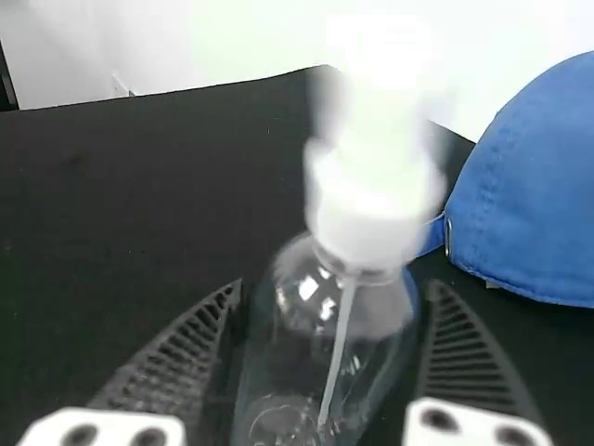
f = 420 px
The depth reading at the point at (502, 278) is 22.3 centimetres.
